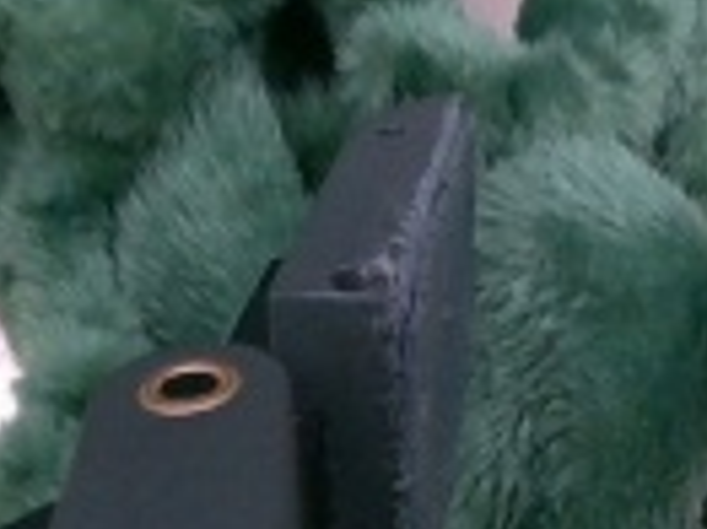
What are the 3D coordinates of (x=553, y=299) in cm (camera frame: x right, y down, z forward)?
(2.2, 0.4, 12.8)

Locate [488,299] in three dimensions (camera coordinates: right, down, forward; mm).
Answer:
(15, 4, 128)

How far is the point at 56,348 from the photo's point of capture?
0.16m

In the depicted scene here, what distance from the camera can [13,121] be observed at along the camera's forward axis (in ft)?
0.55

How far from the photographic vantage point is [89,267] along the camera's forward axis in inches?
6.29

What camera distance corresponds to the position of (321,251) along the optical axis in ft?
0.26

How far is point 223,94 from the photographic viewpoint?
0.15 metres

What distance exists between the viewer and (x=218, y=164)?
15.4 centimetres

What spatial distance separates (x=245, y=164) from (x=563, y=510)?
61mm

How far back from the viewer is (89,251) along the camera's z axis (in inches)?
6.30

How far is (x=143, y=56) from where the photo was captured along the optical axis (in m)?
0.15

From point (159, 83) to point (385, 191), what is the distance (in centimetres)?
7.2

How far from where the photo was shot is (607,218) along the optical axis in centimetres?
13.0

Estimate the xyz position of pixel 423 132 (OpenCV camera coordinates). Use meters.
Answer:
(0.006, -0.011, 0.096)
